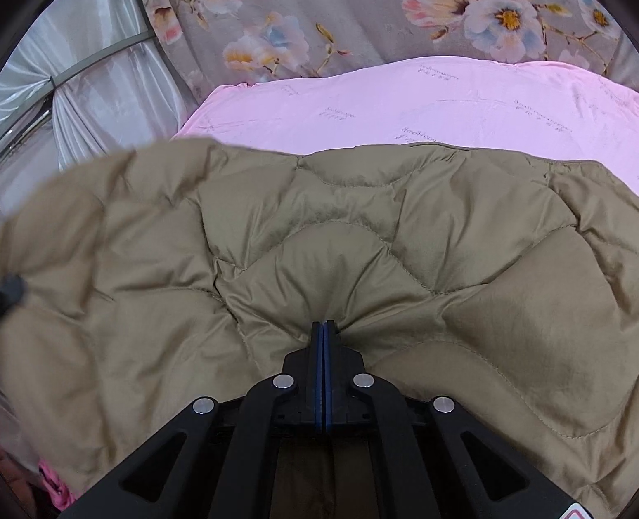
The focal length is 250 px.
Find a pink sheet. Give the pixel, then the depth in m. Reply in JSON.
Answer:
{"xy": [467, 111], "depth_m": 0.271}

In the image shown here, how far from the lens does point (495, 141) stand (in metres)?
0.215

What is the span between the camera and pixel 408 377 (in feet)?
0.289

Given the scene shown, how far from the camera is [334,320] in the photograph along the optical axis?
117 mm

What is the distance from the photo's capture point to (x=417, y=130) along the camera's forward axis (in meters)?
0.273

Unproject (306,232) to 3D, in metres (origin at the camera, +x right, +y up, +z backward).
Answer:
(-0.007, 0.014, -0.134)

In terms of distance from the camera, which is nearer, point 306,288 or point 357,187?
point 306,288

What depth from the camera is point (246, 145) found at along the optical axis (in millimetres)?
422

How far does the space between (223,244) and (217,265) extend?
0.046ft

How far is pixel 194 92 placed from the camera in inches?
23.60

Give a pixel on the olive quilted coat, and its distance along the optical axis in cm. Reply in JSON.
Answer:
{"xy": [364, 238], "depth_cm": 12.4}

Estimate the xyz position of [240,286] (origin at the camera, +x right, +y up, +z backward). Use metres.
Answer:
(-0.043, -0.015, -0.135)

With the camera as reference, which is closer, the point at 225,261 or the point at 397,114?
the point at 225,261

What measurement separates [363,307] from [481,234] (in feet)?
0.220

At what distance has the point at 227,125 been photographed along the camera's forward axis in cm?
49.0

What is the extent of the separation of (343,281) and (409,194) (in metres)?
0.059

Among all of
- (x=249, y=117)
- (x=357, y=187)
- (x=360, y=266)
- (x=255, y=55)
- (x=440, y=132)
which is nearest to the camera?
(x=360, y=266)

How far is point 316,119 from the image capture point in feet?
1.327

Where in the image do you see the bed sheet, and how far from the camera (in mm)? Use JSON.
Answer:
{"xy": [447, 102], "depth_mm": 305}

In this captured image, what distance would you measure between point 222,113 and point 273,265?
573mm
